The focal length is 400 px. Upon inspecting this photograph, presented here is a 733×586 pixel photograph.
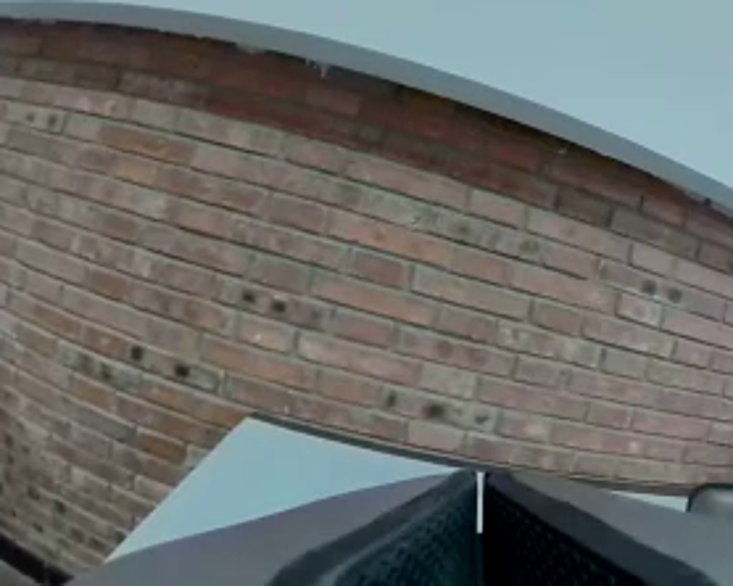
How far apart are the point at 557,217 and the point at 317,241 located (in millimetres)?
457

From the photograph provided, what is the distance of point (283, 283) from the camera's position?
75.3cm

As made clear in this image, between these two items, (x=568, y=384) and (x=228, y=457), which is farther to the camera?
(x=568, y=384)

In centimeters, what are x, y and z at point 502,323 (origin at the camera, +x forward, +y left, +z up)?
(71.7, -25.2, -5.9)

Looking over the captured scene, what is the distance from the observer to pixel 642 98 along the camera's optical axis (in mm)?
530

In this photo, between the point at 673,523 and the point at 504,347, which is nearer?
the point at 673,523

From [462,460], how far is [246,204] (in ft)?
2.094

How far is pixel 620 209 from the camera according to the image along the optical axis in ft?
2.215

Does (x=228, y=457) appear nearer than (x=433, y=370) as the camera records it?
Yes

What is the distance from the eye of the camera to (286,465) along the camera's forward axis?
61.3cm

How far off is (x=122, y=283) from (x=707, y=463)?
1.356 meters

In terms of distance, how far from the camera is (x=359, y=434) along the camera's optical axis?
0.757 metres

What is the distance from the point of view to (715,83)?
1.657 ft

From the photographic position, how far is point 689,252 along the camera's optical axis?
26.06 inches

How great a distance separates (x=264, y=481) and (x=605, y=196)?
2.562 ft

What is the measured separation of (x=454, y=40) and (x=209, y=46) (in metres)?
0.501

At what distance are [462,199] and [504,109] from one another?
0.180 meters

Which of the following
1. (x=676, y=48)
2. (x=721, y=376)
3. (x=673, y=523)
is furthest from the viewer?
(x=721, y=376)

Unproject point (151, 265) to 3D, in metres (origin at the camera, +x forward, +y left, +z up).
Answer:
(0.778, 0.423, 0.051)

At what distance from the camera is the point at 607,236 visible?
68.2 centimetres

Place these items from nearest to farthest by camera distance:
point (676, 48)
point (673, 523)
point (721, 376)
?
point (673, 523) < point (676, 48) < point (721, 376)

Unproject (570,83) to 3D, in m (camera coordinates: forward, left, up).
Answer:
(0.543, -0.319, 0.351)

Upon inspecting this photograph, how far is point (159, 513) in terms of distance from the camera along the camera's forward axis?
440 mm
